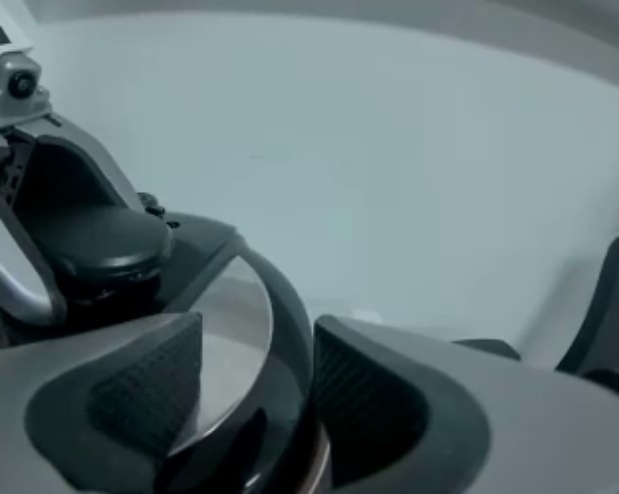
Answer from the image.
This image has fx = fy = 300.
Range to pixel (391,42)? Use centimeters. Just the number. 47.1
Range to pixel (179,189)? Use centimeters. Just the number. 57.7
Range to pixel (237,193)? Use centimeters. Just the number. 58.6
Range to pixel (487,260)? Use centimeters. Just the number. 67.8
